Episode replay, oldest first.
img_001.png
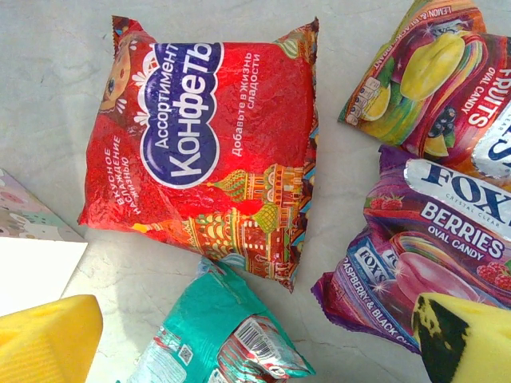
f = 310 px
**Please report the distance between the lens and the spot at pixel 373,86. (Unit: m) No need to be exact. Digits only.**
0.26

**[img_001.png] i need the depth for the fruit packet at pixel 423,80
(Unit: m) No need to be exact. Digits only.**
0.23

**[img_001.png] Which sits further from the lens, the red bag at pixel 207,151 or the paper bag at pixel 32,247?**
paper bag

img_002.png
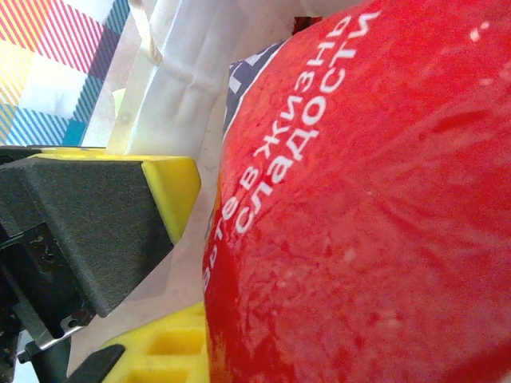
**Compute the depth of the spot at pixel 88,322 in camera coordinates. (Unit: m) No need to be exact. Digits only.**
0.12

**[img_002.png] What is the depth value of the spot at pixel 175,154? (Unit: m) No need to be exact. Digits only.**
0.15

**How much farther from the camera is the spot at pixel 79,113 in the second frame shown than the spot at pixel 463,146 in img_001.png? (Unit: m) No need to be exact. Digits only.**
0.35

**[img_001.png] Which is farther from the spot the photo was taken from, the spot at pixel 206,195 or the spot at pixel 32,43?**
spot at pixel 32,43

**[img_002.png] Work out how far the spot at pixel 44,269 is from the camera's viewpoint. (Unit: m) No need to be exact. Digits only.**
0.11

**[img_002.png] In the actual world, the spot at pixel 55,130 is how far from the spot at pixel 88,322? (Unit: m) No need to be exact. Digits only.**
0.55

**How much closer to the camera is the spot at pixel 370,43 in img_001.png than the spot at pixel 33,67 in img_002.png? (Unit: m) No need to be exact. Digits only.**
0.18

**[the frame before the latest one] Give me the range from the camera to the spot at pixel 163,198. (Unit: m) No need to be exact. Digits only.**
0.25

